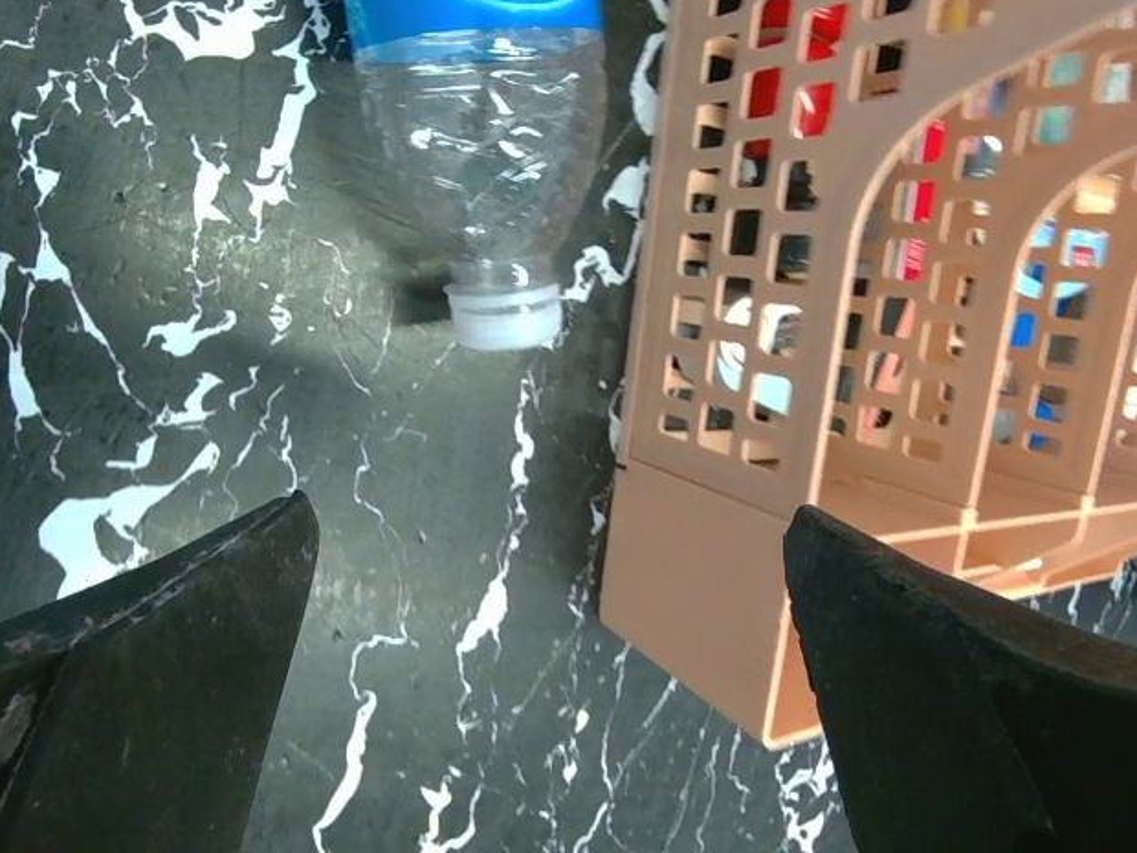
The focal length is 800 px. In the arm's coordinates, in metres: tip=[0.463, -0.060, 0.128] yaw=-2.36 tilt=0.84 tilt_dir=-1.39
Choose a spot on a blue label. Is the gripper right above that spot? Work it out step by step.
Blue label: pixel (384, 10)
Where the gripper would land: (358, 417)
Error right in the picture ≈ -0.003 m
Error up in the picture ≈ 0.103 m
Picture right, in the arm's axes = (cos(yaw), sin(yaw)) = (cos(-2.36), sin(-2.36)) = (-0.710, -0.704)
Picture up, in the arm's axes = (-sin(yaw), cos(yaw)) = (0.704, -0.710)
Move = error right · picture right + error up · picture up = -0.003 · (-0.710, -0.704) + 0.103 · (0.704, -0.710) = (0.075, -0.071) m
Target = tip + move = (0.463, -0.060) + (0.075, -0.071) = (0.538, -0.131) m
Length of the move = √(0.075² + (-0.071)²) = 0.103 m
Lined up (within 0.02 m)? 0.103 ≥ 0.02, so no
